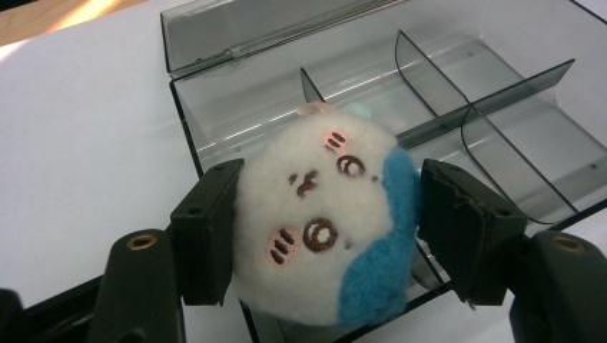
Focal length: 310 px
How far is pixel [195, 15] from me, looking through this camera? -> 23.4 centimeters
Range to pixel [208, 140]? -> 17.1 centimeters
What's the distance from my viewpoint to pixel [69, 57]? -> 22.2 centimeters
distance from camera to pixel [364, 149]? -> 7.9 centimeters
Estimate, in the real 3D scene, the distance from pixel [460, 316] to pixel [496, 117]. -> 10.3 centimeters
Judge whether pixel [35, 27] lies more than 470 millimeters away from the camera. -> No
